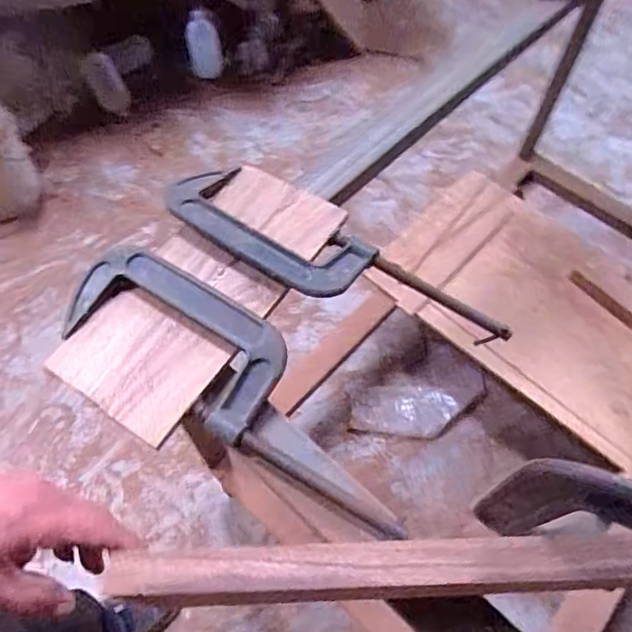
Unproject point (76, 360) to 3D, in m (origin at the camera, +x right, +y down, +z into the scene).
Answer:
(-0.232, 0.043, 0.514)

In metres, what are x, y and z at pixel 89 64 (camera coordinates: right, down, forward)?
(-0.706, -0.784, 1.660)

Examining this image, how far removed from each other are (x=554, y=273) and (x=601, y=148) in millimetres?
713

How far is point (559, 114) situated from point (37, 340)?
171.2cm

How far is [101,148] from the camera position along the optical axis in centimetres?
160.3

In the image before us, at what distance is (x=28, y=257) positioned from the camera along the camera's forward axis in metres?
1.462

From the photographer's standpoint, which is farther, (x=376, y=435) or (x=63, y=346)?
(x=376, y=435)

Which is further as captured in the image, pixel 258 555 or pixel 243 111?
pixel 243 111

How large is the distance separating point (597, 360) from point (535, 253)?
28.6cm

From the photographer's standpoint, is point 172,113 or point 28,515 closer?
point 28,515

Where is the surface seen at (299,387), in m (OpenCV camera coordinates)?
(-0.036, 0.153, 1.144)

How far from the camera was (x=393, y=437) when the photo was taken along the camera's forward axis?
1236 millimetres

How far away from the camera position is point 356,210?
1614 mm

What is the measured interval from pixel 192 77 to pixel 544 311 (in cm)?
146.9

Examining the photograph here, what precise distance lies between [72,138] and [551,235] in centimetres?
141.9

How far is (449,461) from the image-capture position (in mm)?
1202

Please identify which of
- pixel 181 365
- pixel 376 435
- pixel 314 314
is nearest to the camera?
pixel 181 365

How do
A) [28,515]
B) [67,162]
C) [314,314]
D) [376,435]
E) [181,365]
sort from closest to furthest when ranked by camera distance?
[28,515]
[181,365]
[376,435]
[314,314]
[67,162]

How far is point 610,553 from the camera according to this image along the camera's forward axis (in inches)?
12.73

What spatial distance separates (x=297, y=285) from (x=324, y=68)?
60.15 inches

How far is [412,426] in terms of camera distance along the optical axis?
124.7 cm

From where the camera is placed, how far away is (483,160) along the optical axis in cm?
173.5

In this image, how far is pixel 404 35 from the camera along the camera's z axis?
247.0 centimetres
